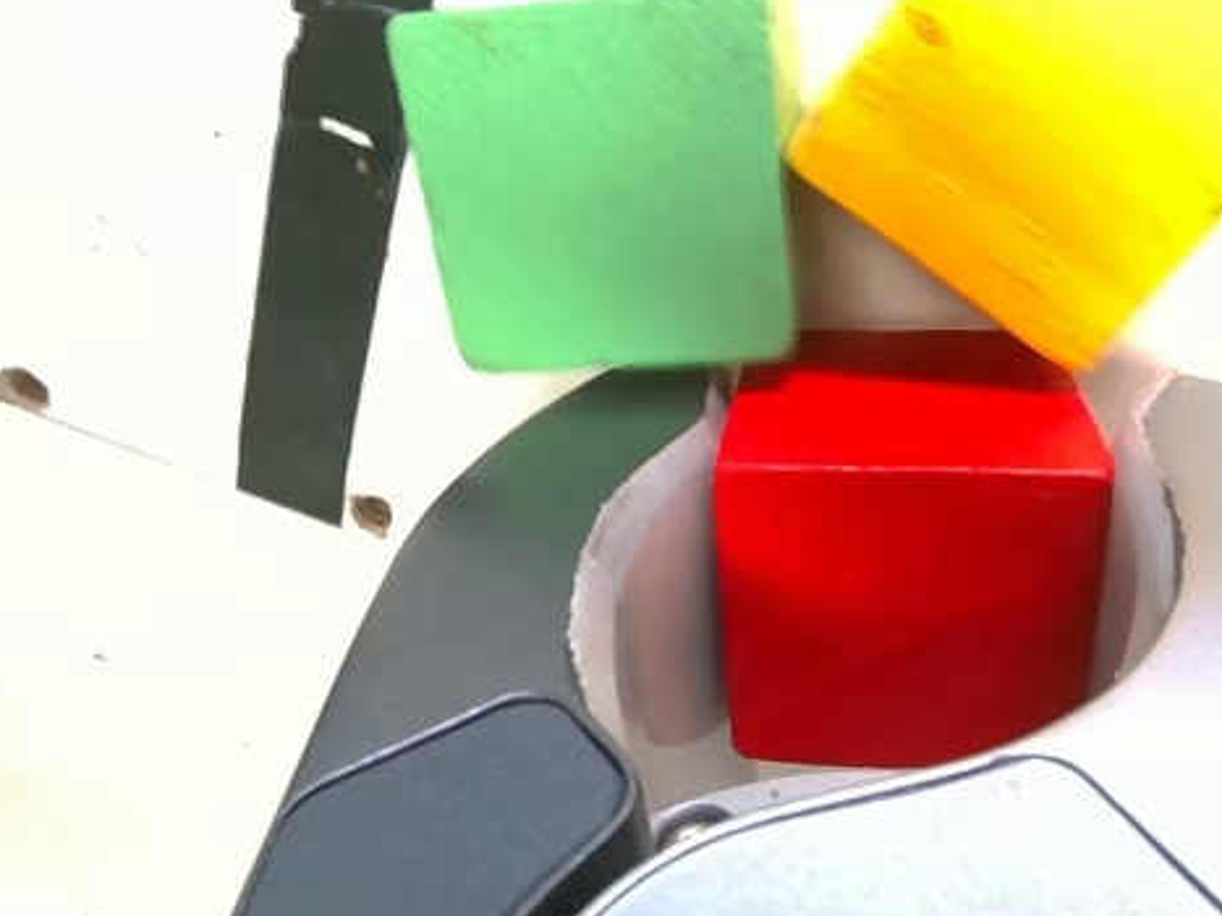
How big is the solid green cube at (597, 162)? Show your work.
Physical span ≈ 3.9 cm
Endpoints: (585, 0), (613, 366)
Apparent span = √((613 − 585)² + (366 − 0)²) = 367 px
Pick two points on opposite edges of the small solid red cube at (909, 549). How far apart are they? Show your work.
Physical span ≈ 3.9 cm
Endpoints: (718, 549), (1102, 549)
Apparent span = 1102 − 718 = 384 px
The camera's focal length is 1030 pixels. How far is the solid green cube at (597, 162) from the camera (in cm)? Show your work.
Depth = focal length × physical span / apparent span = 1030 × 3.9 / 367 = 10.9 cm
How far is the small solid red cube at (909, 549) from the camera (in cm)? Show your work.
Depth = focal length × physical span / apparent span = 1030 × 3.9 / 384 = 10.5 cm
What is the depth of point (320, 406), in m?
0.17
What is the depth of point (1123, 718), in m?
0.07
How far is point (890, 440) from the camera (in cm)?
10.6
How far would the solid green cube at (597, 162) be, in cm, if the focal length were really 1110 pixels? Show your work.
Depth = focal length × physical span / apparent span = 1110 × 3.9 / 367 = 11.8 cm
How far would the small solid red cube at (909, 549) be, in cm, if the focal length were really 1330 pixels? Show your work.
Depth = focal length × physical span / apparent span = 1330 × 3.9 / 384 = 13.5 cm
